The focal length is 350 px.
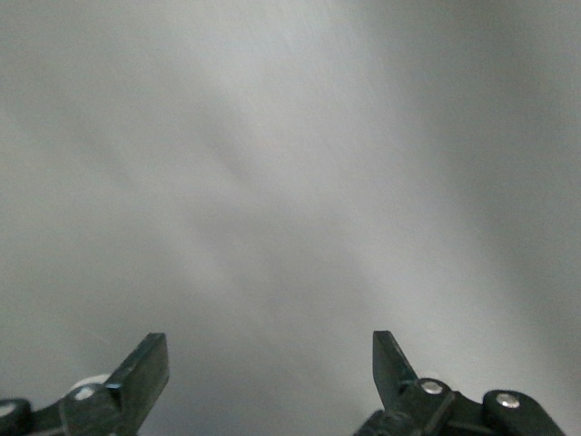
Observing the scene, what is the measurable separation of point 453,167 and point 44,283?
1.196 feet

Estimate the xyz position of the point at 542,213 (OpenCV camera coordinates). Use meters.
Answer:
(0.203, -0.007, 0.283)

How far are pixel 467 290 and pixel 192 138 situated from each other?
0.861ft

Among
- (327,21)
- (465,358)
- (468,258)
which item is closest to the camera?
(327,21)

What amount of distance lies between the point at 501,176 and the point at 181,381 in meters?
0.33

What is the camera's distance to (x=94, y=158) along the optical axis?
0.28 meters

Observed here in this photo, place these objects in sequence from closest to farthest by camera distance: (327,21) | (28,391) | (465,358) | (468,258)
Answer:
(327,21) → (468,258) → (465,358) → (28,391)

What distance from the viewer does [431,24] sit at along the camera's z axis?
0.839 feet

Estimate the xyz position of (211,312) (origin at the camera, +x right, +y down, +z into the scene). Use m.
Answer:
(-0.073, 0.081, 0.312)

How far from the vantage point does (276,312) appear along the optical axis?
0.31 m

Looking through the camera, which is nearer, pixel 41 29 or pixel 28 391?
pixel 41 29

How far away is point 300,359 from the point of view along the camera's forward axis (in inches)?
12.59

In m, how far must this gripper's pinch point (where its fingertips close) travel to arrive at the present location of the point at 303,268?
0.14

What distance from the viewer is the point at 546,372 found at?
315 millimetres

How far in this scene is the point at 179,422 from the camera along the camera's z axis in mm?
339

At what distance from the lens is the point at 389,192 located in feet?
0.93

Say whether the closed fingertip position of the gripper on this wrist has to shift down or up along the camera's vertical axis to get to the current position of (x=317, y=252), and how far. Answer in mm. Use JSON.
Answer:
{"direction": "up", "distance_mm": 37}

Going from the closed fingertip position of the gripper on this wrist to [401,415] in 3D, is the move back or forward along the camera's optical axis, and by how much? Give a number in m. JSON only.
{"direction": "back", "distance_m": 0.078}

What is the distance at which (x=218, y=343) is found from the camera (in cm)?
31.9

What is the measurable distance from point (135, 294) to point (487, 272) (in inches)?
12.04

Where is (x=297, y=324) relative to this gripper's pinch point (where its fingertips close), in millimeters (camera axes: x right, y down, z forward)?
(14, 29, 148)

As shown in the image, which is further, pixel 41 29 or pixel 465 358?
pixel 465 358

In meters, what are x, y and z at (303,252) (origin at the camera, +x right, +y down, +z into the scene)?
(0.009, 0.025, 0.297)

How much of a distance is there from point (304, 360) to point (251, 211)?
14.5cm

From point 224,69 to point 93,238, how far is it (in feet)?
0.59

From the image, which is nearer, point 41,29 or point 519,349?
point 41,29

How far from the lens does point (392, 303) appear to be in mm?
305
